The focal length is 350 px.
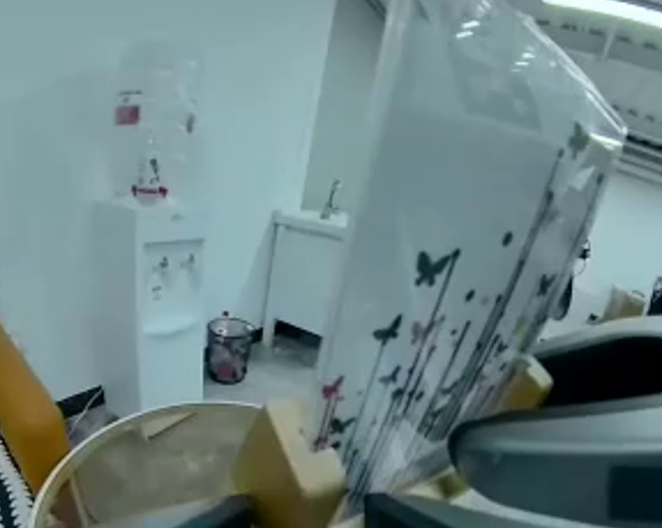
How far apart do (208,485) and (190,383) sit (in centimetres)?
55.0

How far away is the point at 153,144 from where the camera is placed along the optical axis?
2.937 feet

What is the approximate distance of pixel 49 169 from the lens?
848mm

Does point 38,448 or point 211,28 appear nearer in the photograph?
point 38,448

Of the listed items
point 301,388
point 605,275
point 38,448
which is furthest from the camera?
point 605,275

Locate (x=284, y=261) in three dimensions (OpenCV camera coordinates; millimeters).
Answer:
(-244, -15, 1844)

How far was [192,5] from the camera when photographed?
1.11m

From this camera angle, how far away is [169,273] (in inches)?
39.95

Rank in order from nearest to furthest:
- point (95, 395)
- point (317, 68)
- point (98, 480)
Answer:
point (98, 480) < point (95, 395) < point (317, 68)

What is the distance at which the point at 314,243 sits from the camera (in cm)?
175.6

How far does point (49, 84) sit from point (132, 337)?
80.7 cm

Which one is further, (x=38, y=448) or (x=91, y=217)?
(x=91, y=217)

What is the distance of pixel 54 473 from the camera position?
404 mm

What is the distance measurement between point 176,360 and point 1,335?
0.56 m

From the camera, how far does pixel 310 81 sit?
1.79 meters

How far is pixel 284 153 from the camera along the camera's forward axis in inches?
69.34

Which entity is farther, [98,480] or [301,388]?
[301,388]

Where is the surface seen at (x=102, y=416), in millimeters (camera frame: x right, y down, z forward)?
(-864, 560, 1069)

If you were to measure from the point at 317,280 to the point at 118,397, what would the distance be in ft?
3.53

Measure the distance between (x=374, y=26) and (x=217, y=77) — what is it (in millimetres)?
1829

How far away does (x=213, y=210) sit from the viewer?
57.30 inches

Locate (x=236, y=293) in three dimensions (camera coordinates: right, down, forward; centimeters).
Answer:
(-47.4, 14.6, 170.0)

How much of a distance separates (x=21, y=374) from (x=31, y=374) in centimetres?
1.9
